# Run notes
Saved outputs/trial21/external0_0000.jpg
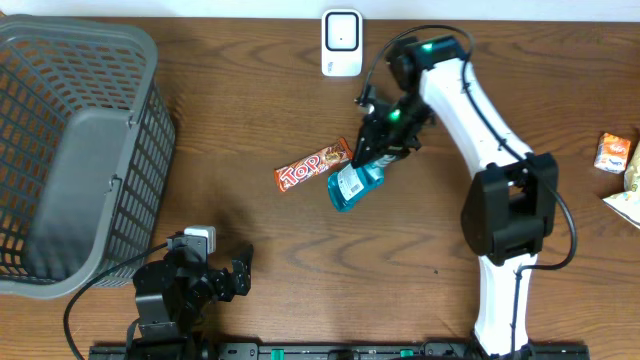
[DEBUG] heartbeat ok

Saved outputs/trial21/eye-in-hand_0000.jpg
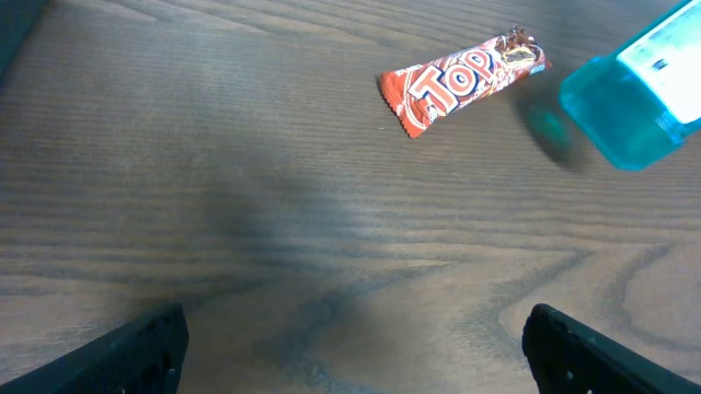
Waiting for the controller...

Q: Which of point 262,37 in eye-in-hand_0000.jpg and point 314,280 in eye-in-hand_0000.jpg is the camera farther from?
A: point 262,37 in eye-in-hand_0000.jpg
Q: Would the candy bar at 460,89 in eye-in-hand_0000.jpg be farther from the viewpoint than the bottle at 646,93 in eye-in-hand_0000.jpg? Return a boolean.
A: True
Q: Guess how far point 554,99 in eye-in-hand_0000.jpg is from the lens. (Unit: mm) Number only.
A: 315
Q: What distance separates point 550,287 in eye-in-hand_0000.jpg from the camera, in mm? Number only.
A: 224
